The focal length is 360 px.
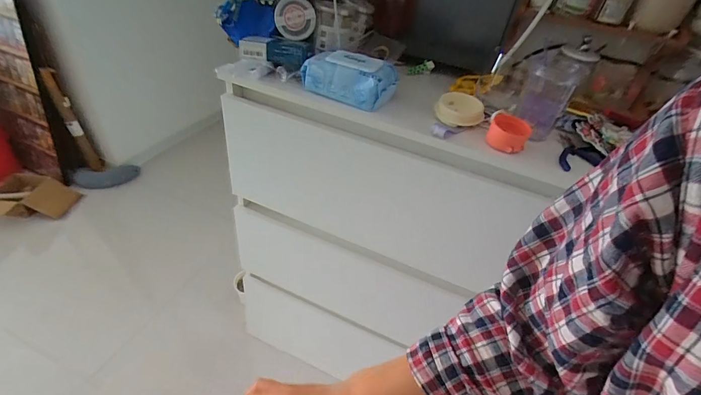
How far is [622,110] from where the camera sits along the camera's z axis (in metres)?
0.758

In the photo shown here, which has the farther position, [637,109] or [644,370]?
[637,109]

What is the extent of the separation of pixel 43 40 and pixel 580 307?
6.170 ft

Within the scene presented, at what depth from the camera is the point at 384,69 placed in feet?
2.197

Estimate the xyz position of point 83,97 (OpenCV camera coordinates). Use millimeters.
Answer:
(-1181, -440, 1595)

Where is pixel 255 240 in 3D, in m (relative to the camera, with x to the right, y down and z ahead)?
(-0.275, 0.123, 1.039)

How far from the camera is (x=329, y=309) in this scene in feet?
3.508

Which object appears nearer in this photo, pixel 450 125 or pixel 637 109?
pixel 450 125

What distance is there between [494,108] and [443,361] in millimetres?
520

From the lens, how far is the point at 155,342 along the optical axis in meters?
1.445

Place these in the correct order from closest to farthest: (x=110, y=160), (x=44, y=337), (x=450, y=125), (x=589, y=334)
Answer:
(x=589, y=334), (x=450, y=125), (x=44, y=337), (x=110, y=160)

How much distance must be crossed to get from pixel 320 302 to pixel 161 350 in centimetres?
82.3

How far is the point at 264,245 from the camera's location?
3.380 feet

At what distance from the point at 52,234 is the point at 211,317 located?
1017 millimetres

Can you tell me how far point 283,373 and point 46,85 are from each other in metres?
1.527

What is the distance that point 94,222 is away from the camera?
6.282 ft

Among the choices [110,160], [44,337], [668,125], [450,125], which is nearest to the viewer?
[668,125]

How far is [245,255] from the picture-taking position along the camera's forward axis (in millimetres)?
1106

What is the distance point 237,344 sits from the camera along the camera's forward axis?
137.2cm

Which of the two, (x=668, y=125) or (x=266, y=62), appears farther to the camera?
(x=266, y=62)

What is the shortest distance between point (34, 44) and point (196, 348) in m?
1.341

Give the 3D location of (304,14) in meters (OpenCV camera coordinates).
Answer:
(-0.093, -0.370, 0.730)

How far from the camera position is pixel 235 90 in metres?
0.736
